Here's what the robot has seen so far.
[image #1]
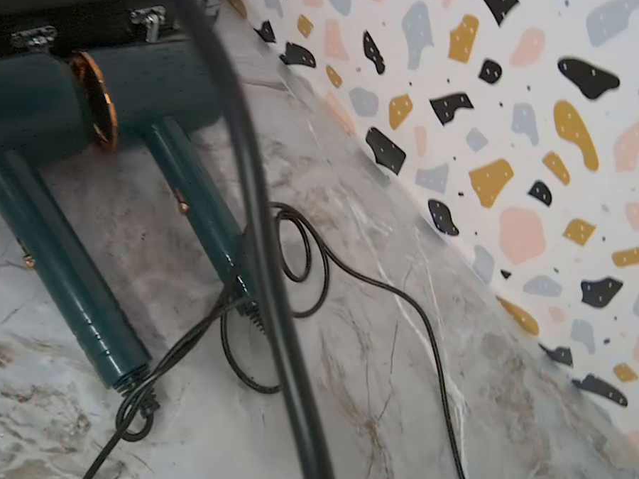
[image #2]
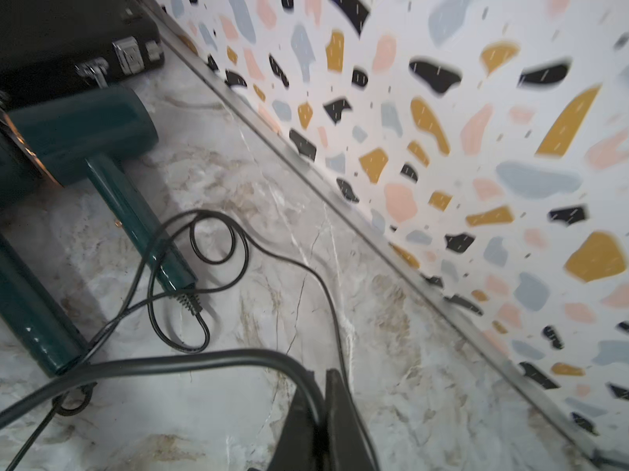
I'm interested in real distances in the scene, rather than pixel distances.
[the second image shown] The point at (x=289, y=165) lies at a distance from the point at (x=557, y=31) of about 321mm.
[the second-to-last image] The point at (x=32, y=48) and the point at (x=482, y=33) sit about 385mm from each other.
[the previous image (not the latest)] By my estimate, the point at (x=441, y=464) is 395mm from the camera.
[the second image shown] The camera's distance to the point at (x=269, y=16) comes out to 325mm.
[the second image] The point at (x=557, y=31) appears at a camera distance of 185mm.
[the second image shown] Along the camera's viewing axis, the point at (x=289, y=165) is 422mm out.
